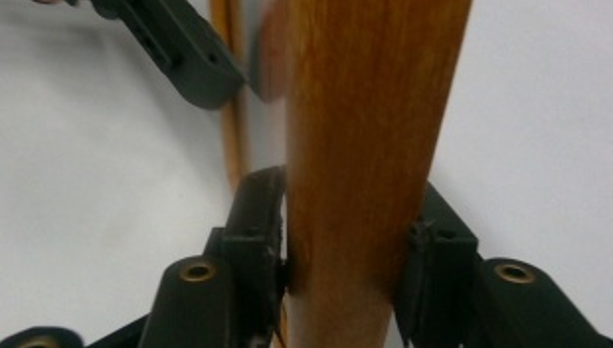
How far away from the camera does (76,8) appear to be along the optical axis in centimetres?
26.8

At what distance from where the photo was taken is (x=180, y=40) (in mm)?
129

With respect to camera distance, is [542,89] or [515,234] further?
[542,89]

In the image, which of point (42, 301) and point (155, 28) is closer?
point (155, 28)

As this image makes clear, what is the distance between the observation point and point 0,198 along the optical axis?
0.616 feet

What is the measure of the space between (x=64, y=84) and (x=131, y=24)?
127 millimetres

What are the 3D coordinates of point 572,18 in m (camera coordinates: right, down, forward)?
(0.186, -0.109, 0.310)

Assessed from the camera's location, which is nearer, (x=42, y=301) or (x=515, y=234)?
(x=42, y=301)

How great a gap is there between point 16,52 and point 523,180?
288 mm

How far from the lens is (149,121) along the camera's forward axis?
222 millimetres

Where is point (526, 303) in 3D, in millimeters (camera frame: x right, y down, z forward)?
(32, 19, 63)

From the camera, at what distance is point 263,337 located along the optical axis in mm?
77

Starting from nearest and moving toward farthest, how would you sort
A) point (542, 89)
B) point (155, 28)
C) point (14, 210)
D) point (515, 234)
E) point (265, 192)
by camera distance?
point (265, 192) < point (155, 28) < point (14, 210) < point (515, 234) < point (542, 89)

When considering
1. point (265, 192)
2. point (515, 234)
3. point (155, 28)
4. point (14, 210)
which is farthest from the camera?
point (515, 234)

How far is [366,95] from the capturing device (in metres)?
0.06

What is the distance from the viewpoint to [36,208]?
187 mm

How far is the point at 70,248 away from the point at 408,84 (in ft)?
0.56

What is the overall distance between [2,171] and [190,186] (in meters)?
0.09

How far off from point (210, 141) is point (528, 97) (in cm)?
18.7

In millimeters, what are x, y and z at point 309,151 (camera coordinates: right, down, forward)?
(0, -3, 67)

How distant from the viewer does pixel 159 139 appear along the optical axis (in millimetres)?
216

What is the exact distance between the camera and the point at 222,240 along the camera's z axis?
2.91 inches

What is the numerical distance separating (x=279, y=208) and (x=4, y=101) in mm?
207
